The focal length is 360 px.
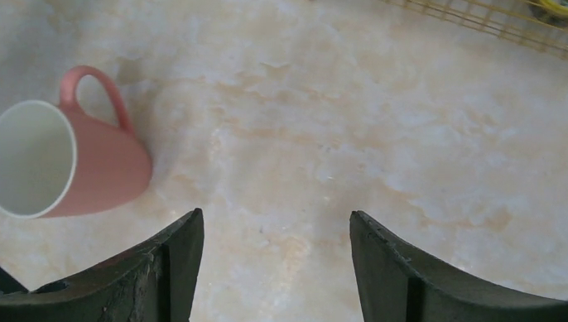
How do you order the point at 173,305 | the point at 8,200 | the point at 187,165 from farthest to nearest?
the point at 187,165, the point at 8,200, the point at 173,305

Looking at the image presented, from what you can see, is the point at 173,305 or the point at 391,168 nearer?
the point at 173,305

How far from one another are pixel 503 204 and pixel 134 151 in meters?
0.296

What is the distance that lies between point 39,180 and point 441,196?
0.314 metres

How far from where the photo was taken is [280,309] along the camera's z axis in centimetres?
29.3

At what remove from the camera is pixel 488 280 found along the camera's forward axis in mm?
259

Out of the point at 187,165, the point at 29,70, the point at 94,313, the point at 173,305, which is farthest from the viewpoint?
the point at 29,70

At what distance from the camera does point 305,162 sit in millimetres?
301

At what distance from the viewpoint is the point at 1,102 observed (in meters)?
0.388

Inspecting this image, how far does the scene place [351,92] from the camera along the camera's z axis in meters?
0.299

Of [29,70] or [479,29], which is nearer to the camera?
[479,29]

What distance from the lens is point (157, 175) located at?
333 mm

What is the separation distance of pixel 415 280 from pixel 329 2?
285 mm

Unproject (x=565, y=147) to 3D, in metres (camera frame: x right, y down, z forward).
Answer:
(0.205, -0.010, 0.257)

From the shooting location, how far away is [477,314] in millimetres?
53

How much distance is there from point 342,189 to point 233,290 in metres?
0.127

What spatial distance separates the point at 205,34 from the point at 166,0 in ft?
0.193

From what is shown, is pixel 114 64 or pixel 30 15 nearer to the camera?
pixel 114 64

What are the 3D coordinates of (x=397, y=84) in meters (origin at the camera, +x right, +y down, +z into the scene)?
(0.092, -0.062, 0.291)

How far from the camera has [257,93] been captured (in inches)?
12.53

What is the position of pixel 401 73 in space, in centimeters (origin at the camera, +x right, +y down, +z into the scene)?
(9.5, -7.1, 29.1)

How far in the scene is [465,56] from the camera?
11.03 inches
